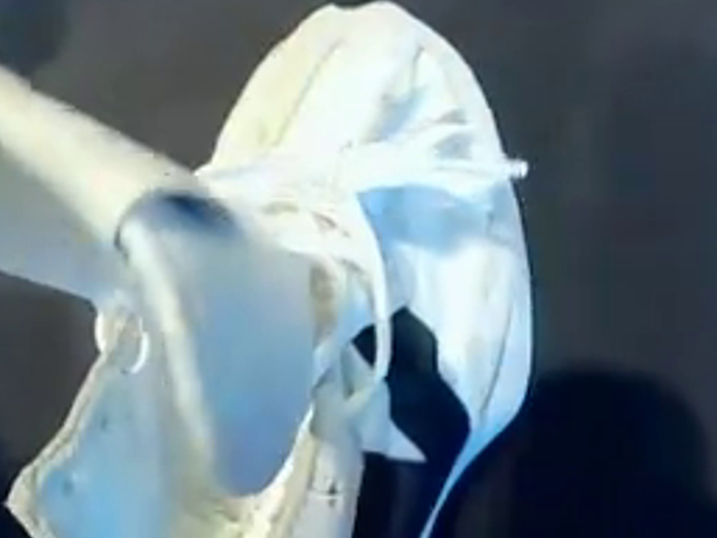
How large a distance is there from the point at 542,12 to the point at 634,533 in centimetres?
20.8

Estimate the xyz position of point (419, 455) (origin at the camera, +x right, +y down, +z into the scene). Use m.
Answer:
(0.016, 0.046, 0.142)

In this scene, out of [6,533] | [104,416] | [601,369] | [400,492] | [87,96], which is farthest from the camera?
[87,96]

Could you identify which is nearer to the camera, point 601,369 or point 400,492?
point 400,492

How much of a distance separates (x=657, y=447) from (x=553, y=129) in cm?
12.1

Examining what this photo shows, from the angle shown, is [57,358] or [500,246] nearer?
[500,246]

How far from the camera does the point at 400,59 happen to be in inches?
6.72

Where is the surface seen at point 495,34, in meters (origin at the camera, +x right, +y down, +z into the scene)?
(0.059, -0.102, 0.233)

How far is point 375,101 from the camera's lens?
163mm

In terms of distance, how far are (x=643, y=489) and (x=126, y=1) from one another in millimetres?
352

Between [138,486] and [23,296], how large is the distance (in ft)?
0.60

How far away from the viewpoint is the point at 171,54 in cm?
27.9

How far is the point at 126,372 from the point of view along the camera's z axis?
11.9cm

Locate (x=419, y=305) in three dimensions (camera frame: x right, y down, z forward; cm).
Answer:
(1.6, 0.9, 15.1)

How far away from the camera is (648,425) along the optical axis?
0.18 metres

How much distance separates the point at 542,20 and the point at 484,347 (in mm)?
155

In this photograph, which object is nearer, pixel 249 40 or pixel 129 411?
pixel 129 411

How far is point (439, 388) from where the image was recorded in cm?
15.0

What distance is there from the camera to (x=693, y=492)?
167 millimetres

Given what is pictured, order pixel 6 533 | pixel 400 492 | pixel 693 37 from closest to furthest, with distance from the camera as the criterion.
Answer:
1. pixel 400 492
2. pixel 693 37
3. pixel 6 533

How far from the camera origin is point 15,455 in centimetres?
24.2

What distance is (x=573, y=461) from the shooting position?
181 mm

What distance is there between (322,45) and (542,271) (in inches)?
4.18
